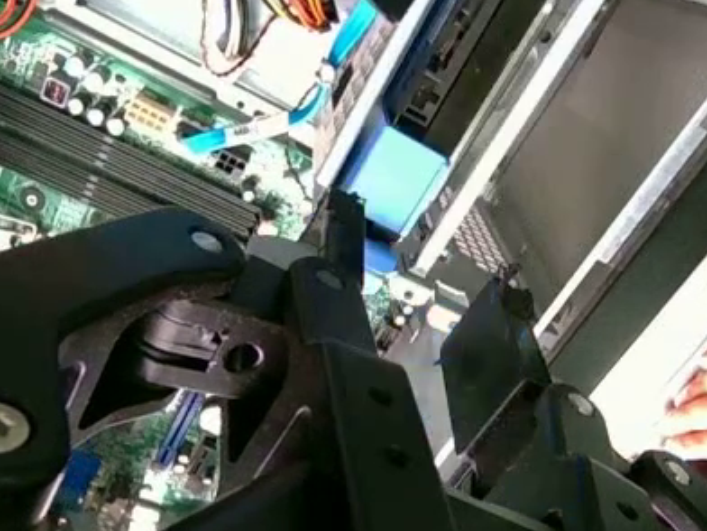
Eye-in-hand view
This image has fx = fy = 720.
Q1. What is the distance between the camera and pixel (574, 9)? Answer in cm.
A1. Close to 19 cm.

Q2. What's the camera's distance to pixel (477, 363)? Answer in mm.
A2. Somewhere near 145 mm.

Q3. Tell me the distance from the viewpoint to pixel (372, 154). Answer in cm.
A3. Estimated at 20 cm.

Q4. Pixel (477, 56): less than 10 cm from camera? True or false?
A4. False

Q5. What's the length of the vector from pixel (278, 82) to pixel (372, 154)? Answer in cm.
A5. About 15 cm.

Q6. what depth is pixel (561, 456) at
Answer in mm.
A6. Approximately 104 mm.

